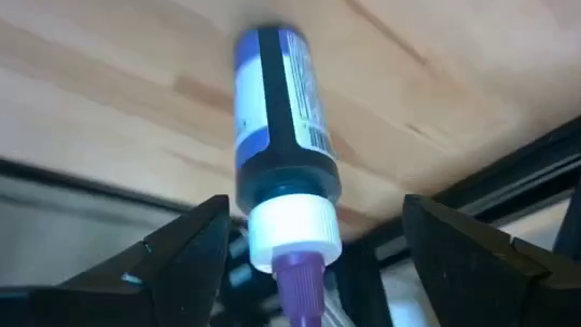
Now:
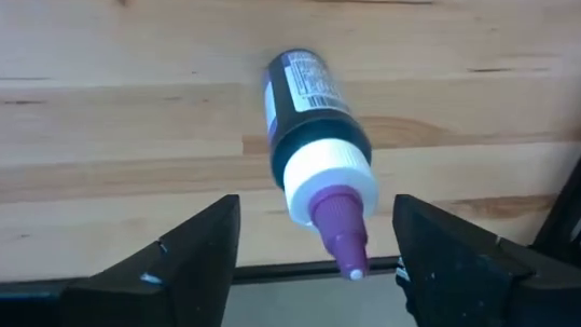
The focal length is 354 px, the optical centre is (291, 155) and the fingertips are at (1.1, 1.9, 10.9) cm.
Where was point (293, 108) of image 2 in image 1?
[294, 136]
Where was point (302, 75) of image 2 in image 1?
[302, 82]
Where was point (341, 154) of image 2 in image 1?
[322, 223]
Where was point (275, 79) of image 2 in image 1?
[269, 63]
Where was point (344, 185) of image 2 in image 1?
[315, 252]
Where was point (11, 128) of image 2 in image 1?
out of view
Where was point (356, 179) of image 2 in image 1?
[326, 248]
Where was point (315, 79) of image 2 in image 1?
[313, 97]
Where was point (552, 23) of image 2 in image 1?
[470, 116]
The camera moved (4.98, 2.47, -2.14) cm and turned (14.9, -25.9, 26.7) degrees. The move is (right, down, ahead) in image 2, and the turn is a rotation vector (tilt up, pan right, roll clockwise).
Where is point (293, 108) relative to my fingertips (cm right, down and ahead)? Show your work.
Match in image 1: (294, 136)
Lens distortion: small
Corrected for the turn = (294, 136) rotated by (-14.9, 25.9, -26.7) degrees = (475, 190)
Parallax in x = 475 − 293 = 182 px
Pixels from centre = 475 − 291 = 184 px
Depth = (focal length × move right − pixels from centre × move ahead) ÷ parallax = (354 × 4.98 − 184 × (-2.14)) ÷ 182 = (1762.92 − (-393.76)) ÷ 182 = 2156.68 ÷ 182 = 11.8 cm
Right of the camera = (x − centre x) × depth ÷ focal length = (293 − 291) × 11.8 ÷ 354 = 0.1 cm
Down from the camera = (y − centre y) × depth ÷ focal length = (108 − 155) × 11.8 ÷ 354 = -1.6 cm
Offset = (right, down, depth) − fingertips = (0.1, -1.6, 11.8) − (1.1, 1.9, 10.9) = (-1.0, -3.5, 0.9) cm
If I closed now, would that point be between the fingertips? no
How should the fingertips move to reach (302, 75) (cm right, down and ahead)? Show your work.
Match in image 1: (302, 82)
Lens distortion: small
Corrected for the turn = (302, 82) rotated by (-14.9, 25.9, -26.7) degrees = (452, 134)
Parallax in x = 452 − 302 = 150 px
Pixels from centre = 452 − 291 = 161 px
Depth = (focal length × move right − pixels from centre × move ahead) ÷ parallax = (354 × 4.98 − 161 × (-2.14)) ÷ 150 = (1762.92 − (-344.54)) ÷ 150 = 2107.46 ÷ 150 = 14.0 cm
Right of the camera = (x − centre x) × depth ÷ focal length = (302 − 291) × 14.0 ÷ 354 = 0.4 cm
Down from the camera = (y − centre y) × depth ÷ focal length = (75 − 155) × 14.0 ÷ 354 = -3.2 cm
Offset = (right, down, depth) − fingertips = (0.4, -3.2, 14.0) − (1.1, 1.9, 10.9) = (-0.7, -5.1, 3.1) cm
If I closed now, would that point be between the fingertips? no
